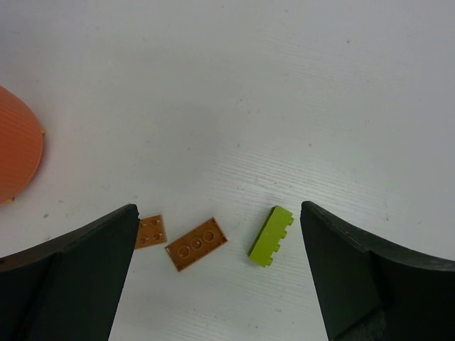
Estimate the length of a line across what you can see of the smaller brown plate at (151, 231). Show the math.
Actual size ≈ 3.1 cm
Edges: (145, 218), (151, 245)
Size in the image = √((151 - 145)² + (245 - 218)²) = 28 px
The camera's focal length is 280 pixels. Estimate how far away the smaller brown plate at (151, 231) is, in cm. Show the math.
Distance from the camera = focal length · actual size / size in the image = 280 · 3.1 / 28 = 31.0 cm
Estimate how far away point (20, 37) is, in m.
0.370
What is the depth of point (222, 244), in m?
0.309
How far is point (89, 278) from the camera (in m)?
0.098
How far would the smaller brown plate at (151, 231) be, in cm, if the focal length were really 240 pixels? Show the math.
Distance from the camera = focal length · actual size / size in the image = 240 · 3.1 / 28 = 26.6 cm
